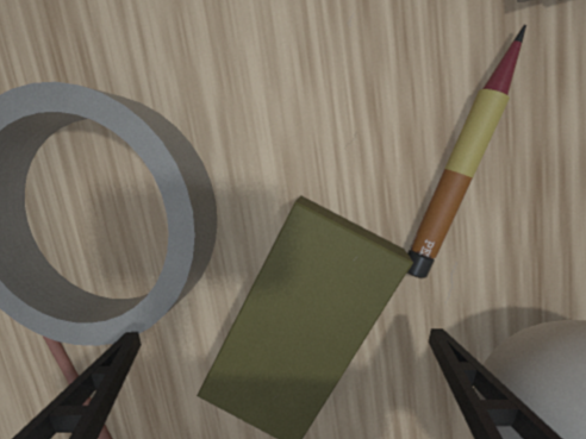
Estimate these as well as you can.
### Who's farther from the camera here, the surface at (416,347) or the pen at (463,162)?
the surface at (416,347)

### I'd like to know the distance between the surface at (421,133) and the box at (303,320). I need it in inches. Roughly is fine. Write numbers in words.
three inches

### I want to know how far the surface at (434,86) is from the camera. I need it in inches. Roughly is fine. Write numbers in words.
five inches

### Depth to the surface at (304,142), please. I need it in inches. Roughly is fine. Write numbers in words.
five inches

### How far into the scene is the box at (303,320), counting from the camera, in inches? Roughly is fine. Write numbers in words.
five inches

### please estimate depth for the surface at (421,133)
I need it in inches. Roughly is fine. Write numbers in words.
five inches

